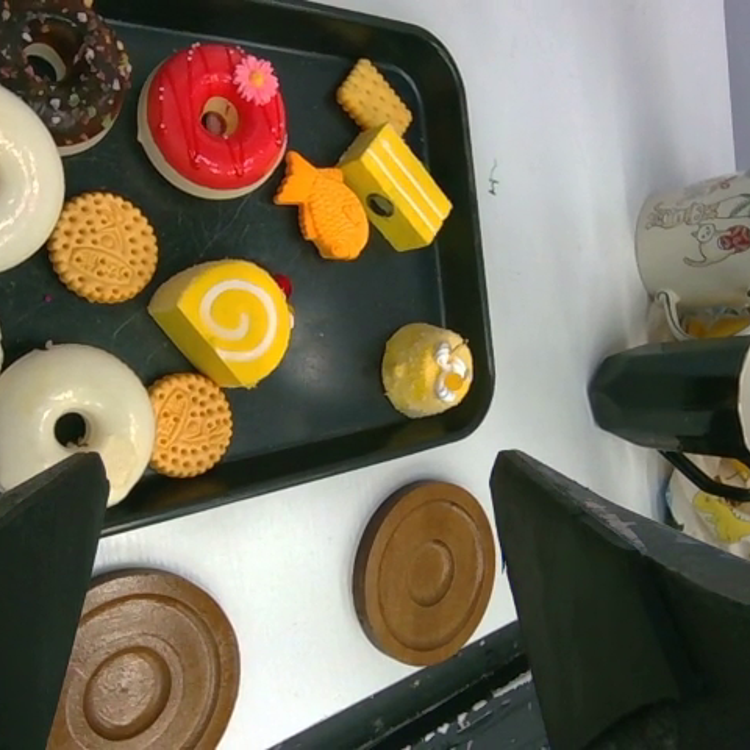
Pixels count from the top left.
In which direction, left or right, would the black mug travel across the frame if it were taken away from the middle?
right

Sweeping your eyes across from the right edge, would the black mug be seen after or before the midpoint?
before

